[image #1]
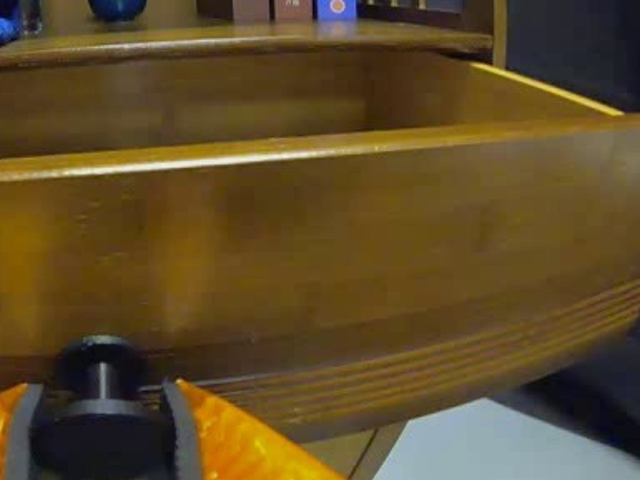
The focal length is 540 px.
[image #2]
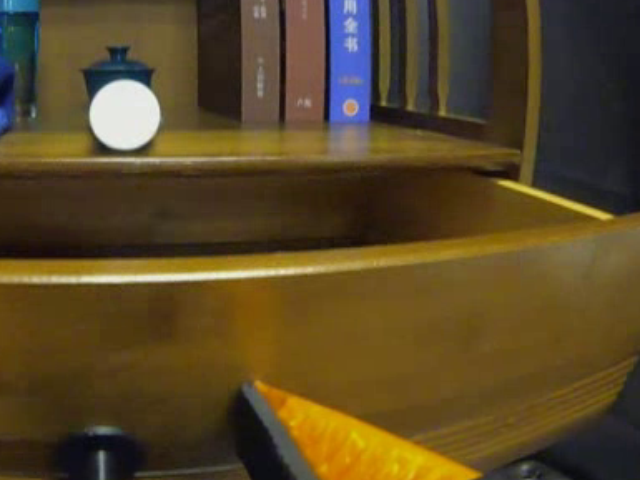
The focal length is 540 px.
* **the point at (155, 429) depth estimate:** 5.9 inches
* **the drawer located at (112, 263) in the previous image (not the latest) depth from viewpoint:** 5.3 inches
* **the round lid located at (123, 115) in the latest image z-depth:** 10.2 inches
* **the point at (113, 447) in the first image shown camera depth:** 4.5 inches
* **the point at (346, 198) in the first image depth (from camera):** 5.9 inches
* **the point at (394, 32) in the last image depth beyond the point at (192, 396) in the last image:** 12.8 inches
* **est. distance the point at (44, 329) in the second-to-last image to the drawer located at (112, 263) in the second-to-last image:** 1.2 inches
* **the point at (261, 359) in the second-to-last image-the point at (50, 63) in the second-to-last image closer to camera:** the point at (261, 359) in the second-to-last image
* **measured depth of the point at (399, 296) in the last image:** 6.5 inches
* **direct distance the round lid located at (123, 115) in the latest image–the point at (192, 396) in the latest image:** 7.1 inches
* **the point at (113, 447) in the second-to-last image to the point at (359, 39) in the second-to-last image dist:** 11.1 inches
